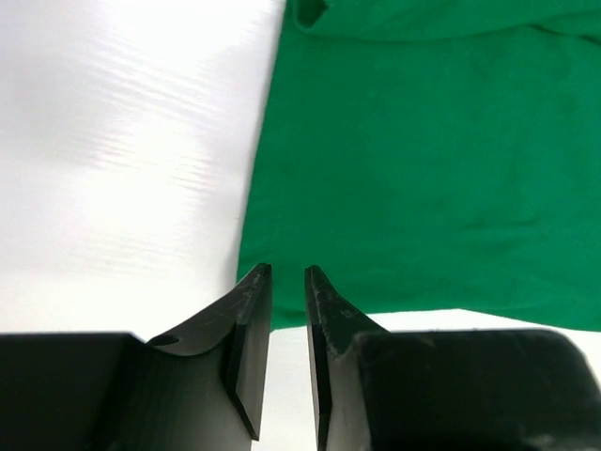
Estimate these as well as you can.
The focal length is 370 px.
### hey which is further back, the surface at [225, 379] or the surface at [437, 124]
the surface at [437, 124]

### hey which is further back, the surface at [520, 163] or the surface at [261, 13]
the surface at [520, 163]

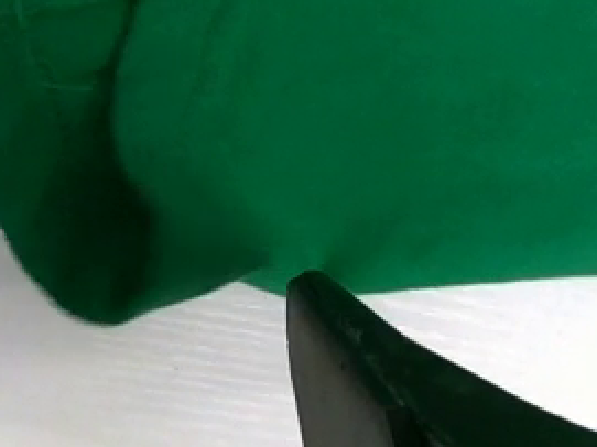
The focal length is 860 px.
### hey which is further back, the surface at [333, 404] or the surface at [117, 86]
the surface at [117, 86]

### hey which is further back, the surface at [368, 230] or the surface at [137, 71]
the surface at [368, 230]

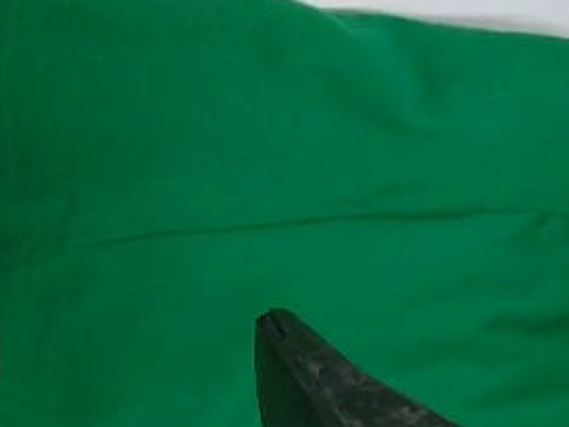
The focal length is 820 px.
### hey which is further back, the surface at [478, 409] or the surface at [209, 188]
the surface at [478, 409]

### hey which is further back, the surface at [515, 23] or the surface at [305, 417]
the surface at [515, 23]

